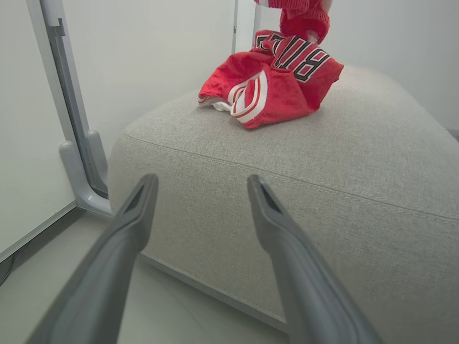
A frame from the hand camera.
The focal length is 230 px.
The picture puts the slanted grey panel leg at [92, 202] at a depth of 640 millimetres.
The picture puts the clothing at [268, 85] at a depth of 326 millimetres.
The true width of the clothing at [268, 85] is 160 millimetres.
